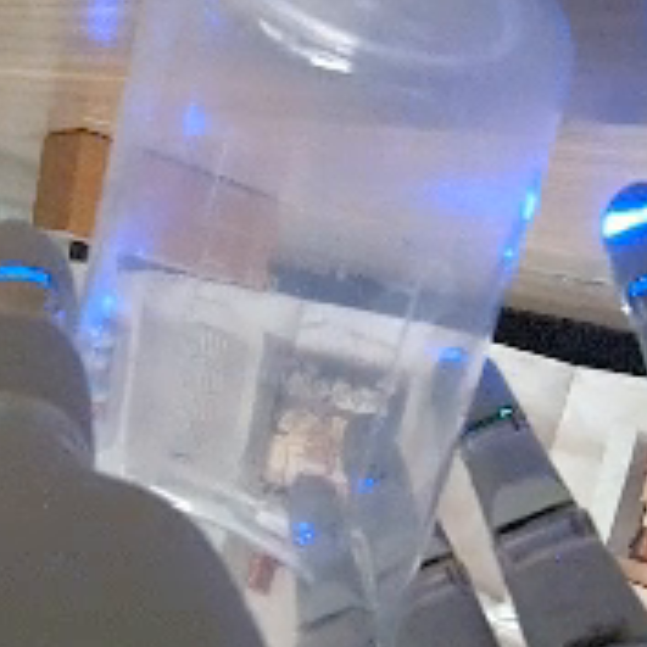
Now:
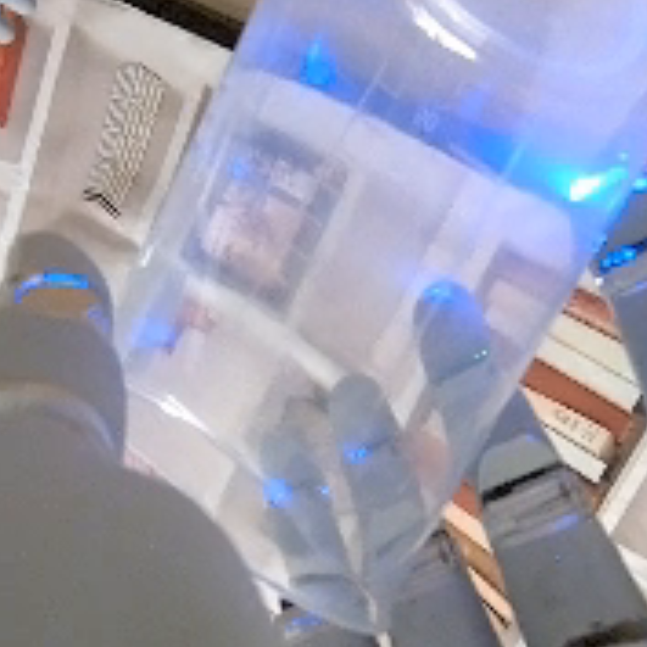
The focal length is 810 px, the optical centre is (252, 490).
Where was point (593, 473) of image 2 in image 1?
out of view
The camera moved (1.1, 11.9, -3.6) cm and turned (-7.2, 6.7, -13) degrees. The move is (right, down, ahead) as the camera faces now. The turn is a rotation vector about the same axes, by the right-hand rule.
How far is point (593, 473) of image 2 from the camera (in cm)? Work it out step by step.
Match in image 1: out of view, so can't triangulate
Depth ≈ 61.5 cm
